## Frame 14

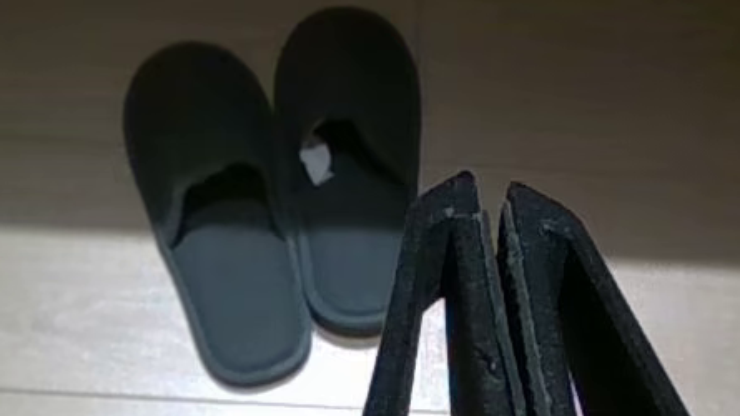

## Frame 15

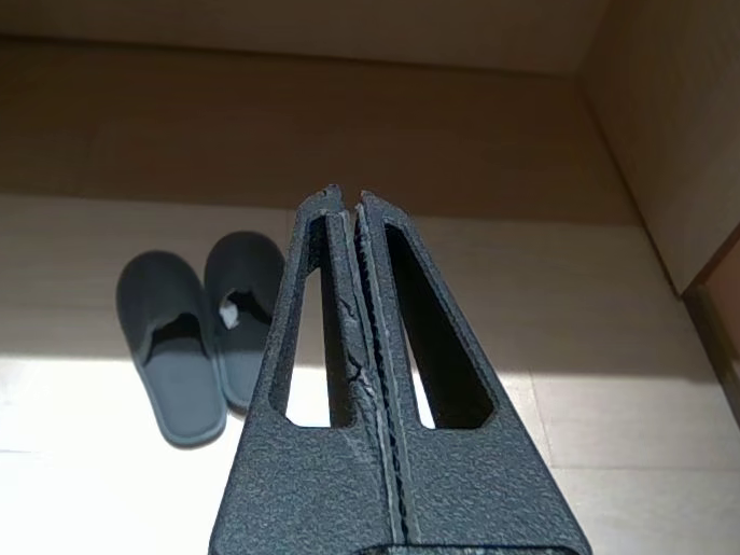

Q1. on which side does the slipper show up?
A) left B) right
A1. A)

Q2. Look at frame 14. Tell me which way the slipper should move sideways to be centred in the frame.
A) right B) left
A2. A)

